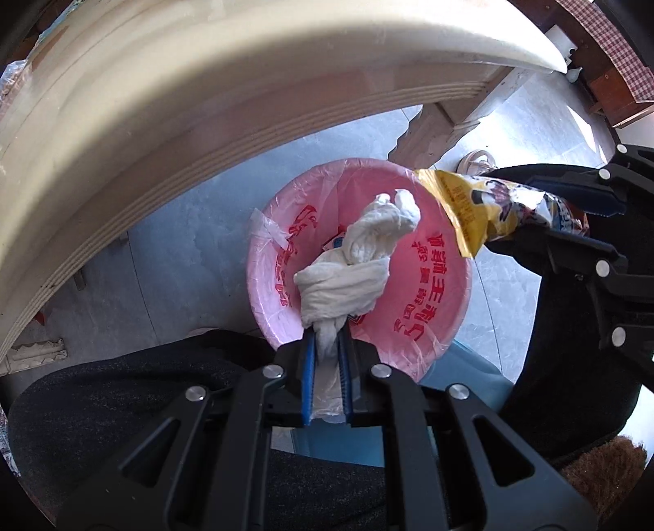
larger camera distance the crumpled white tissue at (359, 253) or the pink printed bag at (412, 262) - The pink printed bag
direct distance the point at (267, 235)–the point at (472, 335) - 56.2 cm
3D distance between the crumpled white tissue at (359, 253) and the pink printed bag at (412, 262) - 30.6 cm
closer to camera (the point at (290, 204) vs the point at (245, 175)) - The point at (290, 204)
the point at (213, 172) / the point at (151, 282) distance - 48.4 cm
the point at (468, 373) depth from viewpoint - 28.8 cm
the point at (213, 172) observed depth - 16.2 cm
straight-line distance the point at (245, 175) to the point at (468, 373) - 57.4 cm
